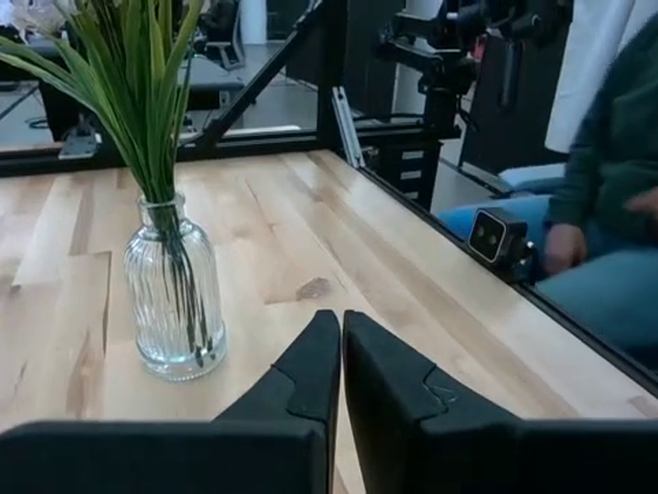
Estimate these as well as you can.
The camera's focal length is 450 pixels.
As for the point at (361, 292) and the point at (115, 157), the farther away is the point at (115, 157).
The point at (544, 303) appears at a camera distance of 0.42 m.
The distance from the camera to the point at (99, 410) is 0.28 m.
The distance between the lens and the point at (18, 357) is 0.32 m.
As the crow flies, the point at (115, 157) to the point at (18, 357) is 0.43 m.
The point at (325, 415) is at a depth of 0.06 m.
